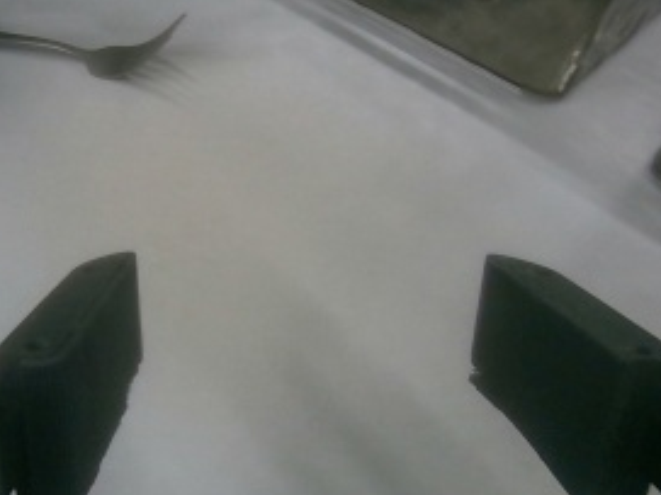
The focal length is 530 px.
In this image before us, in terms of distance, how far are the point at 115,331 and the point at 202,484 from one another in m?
0.088

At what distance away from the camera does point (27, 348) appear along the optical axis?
0.206 ft

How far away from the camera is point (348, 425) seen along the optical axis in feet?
0.519

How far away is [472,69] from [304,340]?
14.6cm

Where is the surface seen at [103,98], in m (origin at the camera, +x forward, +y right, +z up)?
(0.236, -0.106, 0.070)

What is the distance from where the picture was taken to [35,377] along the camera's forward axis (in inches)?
2.34

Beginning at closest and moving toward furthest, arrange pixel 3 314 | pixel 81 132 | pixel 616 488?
1. pixel 616 488
2. pixel 3 314
3. pixel 81 132

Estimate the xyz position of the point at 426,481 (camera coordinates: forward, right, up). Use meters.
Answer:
(0.151, 0.026, -0.065)

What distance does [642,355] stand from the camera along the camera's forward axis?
0.236 ft

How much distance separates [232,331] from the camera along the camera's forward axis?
17.4 centimetres

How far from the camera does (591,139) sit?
21.8cm

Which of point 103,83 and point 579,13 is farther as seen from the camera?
point 103,83

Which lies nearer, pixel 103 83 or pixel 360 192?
pixel 360 192

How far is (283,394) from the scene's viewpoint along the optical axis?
163mm

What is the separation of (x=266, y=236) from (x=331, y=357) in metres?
0.052

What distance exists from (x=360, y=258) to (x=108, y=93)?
146mm

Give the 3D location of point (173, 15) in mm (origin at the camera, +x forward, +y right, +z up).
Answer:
(269, -82, 122)

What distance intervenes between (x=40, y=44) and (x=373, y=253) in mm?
209

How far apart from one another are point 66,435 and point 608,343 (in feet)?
0.234

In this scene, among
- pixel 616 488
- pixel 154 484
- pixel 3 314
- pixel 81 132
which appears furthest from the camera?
pixel 81 132

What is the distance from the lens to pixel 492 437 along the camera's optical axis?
0.516ft

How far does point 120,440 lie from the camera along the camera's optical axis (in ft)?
0.505

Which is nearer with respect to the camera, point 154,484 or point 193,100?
point 154,484
